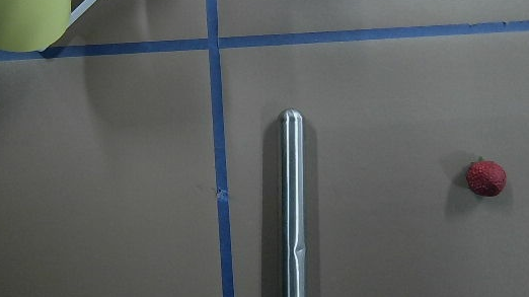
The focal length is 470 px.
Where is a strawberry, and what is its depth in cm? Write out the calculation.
Pixel: (486, 176)
Edge pixels: (486, 160), (486, 196)
Size in pixels = 196 - 160 = 36 px
Physical size ≈ 3.0 cm
Distance = focal length × physical size / size in pixels = 470 × 3.0 / 36 = 39.2 cm
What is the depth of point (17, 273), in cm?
40.5
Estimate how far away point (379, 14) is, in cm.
42.5
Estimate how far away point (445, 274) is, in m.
0.411
